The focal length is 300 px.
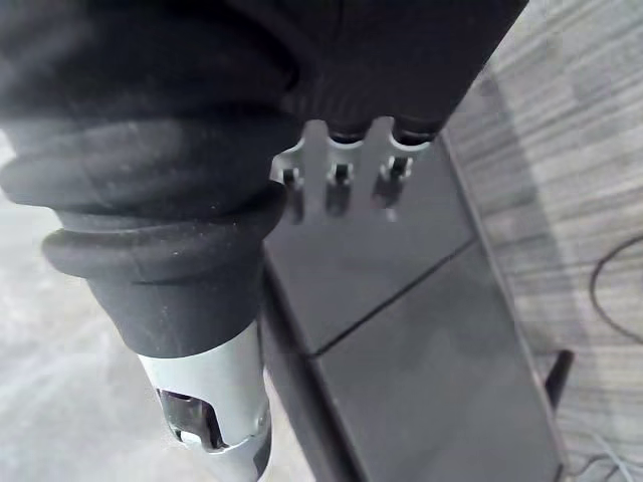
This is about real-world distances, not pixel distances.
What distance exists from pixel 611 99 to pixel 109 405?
2.730 ft

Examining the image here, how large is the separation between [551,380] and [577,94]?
502 millimetres

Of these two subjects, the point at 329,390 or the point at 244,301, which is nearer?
the point at 244,301

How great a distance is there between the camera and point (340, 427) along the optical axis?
0.279 m

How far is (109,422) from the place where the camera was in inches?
15.74

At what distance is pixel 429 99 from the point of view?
7.9 cm

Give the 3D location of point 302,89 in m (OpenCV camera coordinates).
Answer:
(-0.002, -0.033, 0.062)

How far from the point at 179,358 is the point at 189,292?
0.016 metres

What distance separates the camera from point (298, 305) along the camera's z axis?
280mm

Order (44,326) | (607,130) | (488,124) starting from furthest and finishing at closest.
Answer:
(488,124) → (607,130) → (44,326)

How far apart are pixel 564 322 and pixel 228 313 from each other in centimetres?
75.6

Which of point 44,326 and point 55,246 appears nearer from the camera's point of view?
point 55,246

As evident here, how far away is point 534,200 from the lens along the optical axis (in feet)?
1.854

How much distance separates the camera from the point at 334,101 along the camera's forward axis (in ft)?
0.235

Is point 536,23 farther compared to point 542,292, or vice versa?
point 542,292

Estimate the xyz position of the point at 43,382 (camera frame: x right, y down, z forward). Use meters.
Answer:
(-0.333, 0.159, 0.374)

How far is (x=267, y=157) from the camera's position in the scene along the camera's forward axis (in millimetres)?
58

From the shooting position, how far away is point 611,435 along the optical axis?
0.614m

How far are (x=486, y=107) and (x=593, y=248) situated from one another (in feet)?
1.021

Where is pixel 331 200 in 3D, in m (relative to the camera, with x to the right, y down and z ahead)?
(0.011, -0.035, 0.202)

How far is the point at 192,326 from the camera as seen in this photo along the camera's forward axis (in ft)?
0.202

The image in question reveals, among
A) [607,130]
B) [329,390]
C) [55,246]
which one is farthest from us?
[607,130]

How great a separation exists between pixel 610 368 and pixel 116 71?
32.88 inches
